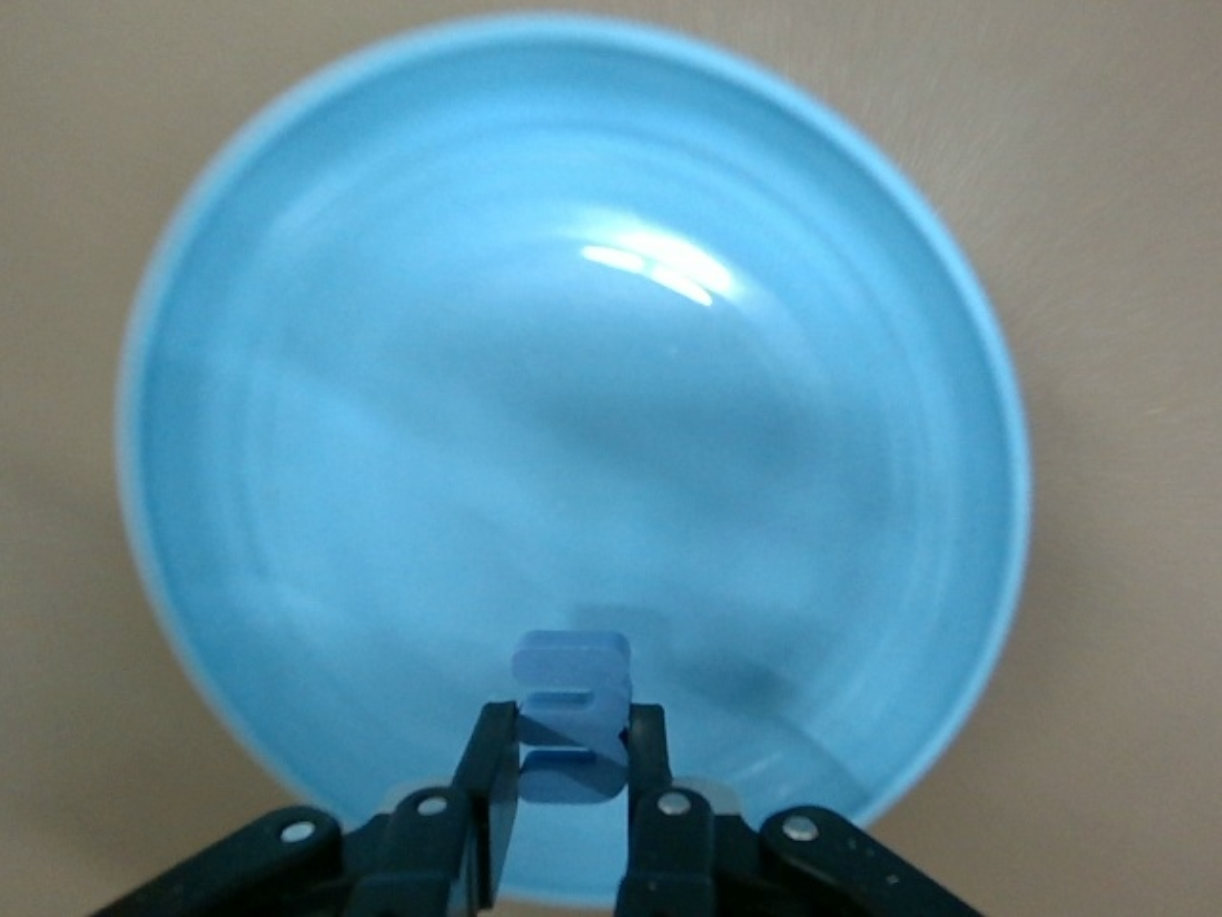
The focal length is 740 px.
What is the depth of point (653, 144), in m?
0.15
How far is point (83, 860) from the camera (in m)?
0.24
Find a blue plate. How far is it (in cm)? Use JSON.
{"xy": [573, 383], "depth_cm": 17.2}
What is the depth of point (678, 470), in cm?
17.4
